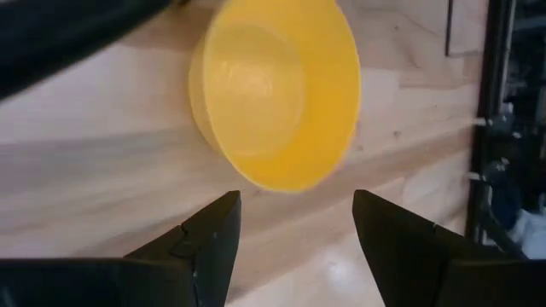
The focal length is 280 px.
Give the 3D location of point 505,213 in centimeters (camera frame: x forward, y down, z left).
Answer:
(175.4, 36.9, -148.2)

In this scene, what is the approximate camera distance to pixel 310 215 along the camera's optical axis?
0.250 m

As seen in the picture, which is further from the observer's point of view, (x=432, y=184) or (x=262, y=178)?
(x=432, y=184)

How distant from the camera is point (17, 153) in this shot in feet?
0.386

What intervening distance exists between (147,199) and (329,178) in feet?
0.532

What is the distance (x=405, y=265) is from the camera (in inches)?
2.87

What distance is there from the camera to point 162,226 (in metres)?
0.163

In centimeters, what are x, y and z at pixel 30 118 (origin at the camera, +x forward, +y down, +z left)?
(11.9, -1.7, 10.6)

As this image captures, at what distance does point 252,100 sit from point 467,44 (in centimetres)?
44.1

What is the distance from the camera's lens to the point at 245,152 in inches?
7.37

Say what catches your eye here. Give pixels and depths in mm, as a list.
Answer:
- plain yellow mini bowl (273, 89): 196 mm

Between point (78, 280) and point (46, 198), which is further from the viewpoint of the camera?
point (46, 198)

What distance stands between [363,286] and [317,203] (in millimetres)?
153

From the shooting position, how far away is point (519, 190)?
1.808 metres

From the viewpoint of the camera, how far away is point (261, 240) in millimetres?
215

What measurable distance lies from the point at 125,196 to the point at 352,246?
0.786 ft

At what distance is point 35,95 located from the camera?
119 mm

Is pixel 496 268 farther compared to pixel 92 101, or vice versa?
pixel 92 101
